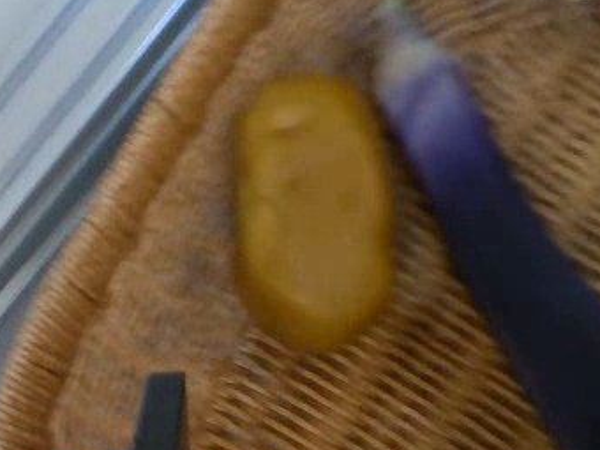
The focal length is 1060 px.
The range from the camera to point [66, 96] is 48.3 centimeters.
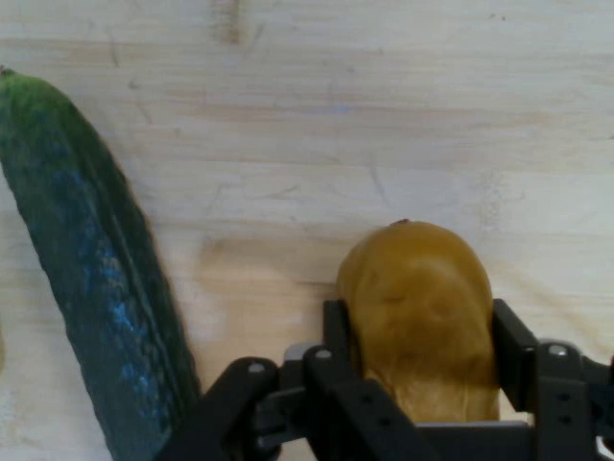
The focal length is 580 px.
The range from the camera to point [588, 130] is 23.4 centimeters.
